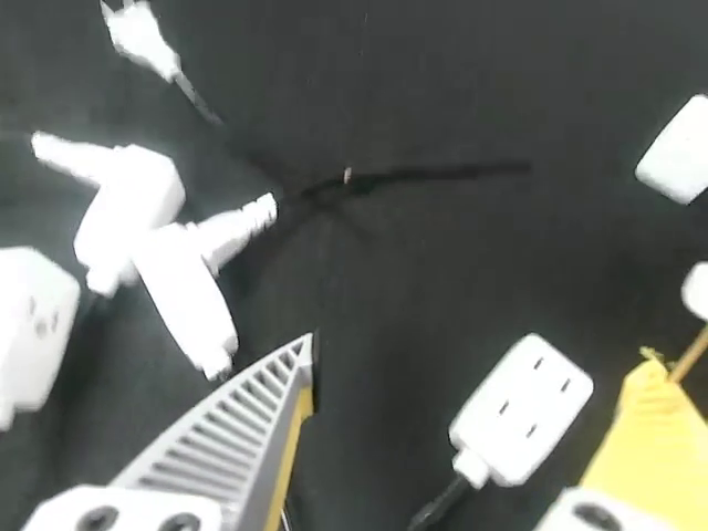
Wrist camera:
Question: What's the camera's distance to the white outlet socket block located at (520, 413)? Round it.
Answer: About 18 cm

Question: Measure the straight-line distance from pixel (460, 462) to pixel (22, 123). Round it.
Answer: About 23 cm

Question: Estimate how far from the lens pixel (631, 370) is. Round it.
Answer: About 20 cm

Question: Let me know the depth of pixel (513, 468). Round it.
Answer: About 17 cm

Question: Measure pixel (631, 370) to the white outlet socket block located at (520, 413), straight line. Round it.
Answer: About 6 cm

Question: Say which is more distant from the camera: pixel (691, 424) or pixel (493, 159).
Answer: Pixel (493, 159)

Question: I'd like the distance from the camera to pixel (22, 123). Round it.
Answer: About 23 cm

